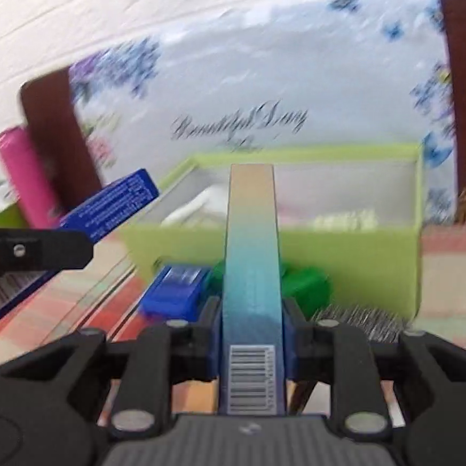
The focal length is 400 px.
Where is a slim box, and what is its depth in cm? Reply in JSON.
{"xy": [249, 234], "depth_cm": 15.9}
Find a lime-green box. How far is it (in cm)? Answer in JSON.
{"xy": [402, 254], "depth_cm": 26.6}
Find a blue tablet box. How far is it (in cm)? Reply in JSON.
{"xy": [111, 206], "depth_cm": 18.7}
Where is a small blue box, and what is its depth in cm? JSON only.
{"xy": [176, 285], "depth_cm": 32.7}
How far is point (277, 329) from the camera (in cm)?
12.4
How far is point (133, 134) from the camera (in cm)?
51.2
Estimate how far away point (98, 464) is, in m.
0.046
